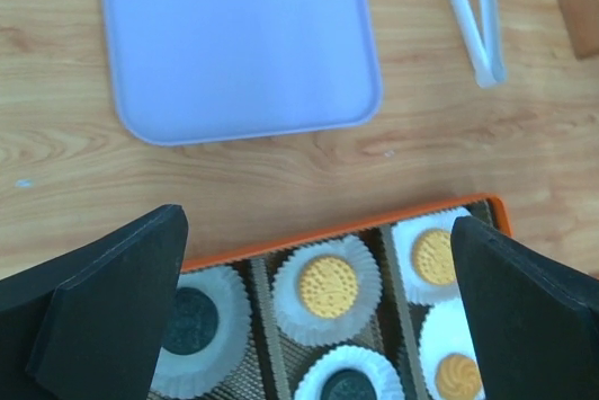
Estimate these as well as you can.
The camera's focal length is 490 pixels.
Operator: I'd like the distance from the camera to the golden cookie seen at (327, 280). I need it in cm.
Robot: 38.7 cm.
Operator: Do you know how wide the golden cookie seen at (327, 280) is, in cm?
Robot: 4.9 cm.
